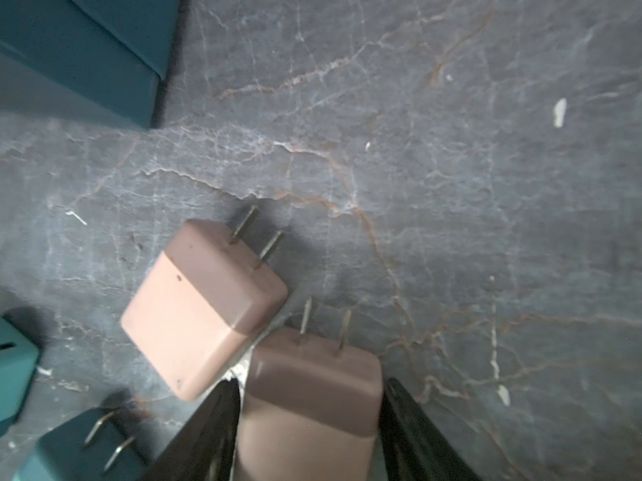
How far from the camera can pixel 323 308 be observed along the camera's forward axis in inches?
4.14

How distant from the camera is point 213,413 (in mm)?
75

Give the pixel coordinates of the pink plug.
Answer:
(310, 402)

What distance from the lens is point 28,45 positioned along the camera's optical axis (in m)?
0.073

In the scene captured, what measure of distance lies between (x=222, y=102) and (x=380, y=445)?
0.468ft

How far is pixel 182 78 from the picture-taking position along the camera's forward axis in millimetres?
120

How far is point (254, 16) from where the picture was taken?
0.115 meters

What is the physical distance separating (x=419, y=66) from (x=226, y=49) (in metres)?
0.082

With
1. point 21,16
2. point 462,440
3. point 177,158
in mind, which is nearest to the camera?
point 21,16

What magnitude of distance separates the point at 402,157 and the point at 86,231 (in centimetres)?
15.0

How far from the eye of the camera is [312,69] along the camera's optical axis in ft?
0.359

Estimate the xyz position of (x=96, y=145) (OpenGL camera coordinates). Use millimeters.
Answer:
(-111, 44, -128)

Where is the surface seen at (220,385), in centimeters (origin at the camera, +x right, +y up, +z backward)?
(-3.3, -4.5, -8.8)

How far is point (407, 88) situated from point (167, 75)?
0.107 m

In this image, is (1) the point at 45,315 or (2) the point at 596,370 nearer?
(2) the point at 596,370

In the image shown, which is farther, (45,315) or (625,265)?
(45,315)

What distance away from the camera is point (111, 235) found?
0.124 m

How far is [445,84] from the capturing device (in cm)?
10.0

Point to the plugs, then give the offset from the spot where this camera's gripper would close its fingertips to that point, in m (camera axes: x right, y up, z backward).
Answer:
[201, 308], offset (-0.035, 0.030, 0.009)
